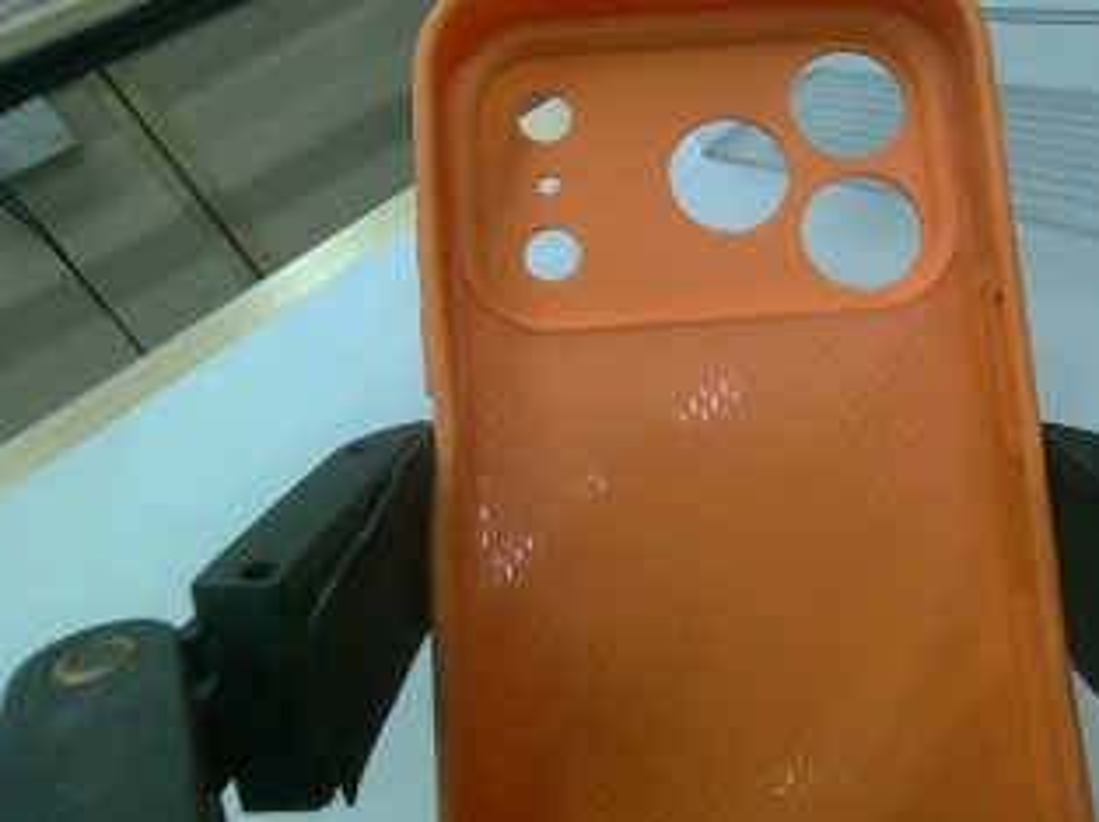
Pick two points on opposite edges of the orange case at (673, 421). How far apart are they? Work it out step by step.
True size ~ 6.5 cm
Endpoints: (440, 430), (1035, 409)
Size in the image = sqrt((1035 - 440)**2 + (430 - 409)**2) = 595 px
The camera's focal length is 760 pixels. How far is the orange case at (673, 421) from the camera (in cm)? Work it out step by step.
Distance = focal length * true size / size in the image = 760 * 6.5 / 595 = 8.3 cm
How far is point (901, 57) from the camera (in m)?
0.092
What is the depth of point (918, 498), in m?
0.086
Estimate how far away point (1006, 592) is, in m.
0.084
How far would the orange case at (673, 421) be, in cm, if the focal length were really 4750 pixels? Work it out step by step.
Distance = focal length * true size / size in the image = 4750 * 6.5 / 595 = 51.9 cm
